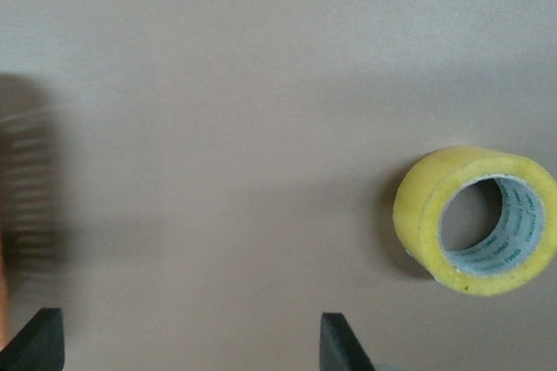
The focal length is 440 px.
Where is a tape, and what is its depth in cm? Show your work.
Pixel: (513, 255)
Edges: (463, 291), (494, 150)
Apparent size = √((494 − 463)² + (291 − 150)²) = 144 px
Physical size ≈ 10.9 cm
Distance from the camera = focal length × physical size ÷ apparent size = 440 × 10.9 ÷ 144 = 33.3 cm
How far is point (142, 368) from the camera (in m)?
0.400
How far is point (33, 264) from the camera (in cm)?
37.9
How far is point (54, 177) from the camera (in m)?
0.364
